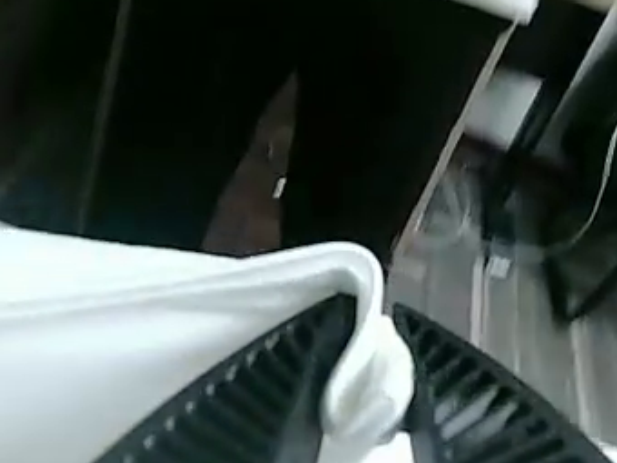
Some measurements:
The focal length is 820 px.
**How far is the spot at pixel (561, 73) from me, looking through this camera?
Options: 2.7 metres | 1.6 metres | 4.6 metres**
1.6 metres

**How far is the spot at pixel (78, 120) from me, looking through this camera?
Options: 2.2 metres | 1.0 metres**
2.2 metres

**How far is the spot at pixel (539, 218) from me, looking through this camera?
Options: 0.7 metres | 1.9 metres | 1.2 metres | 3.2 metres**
1.9 metres

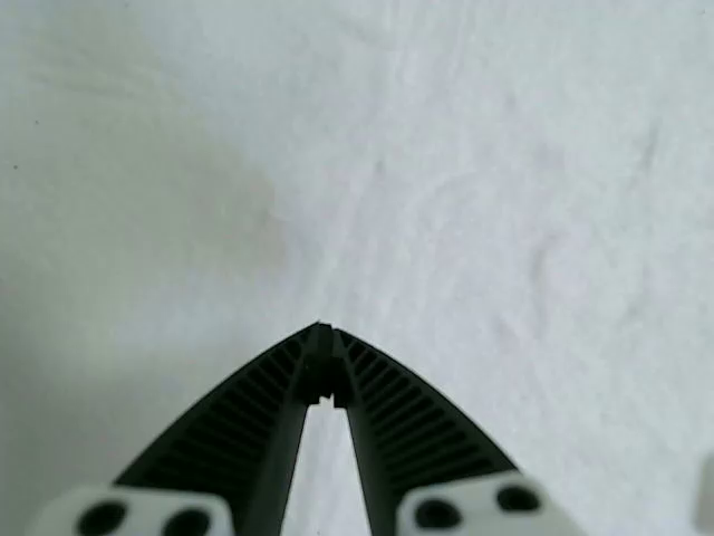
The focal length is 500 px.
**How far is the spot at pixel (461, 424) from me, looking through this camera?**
0.1 metres

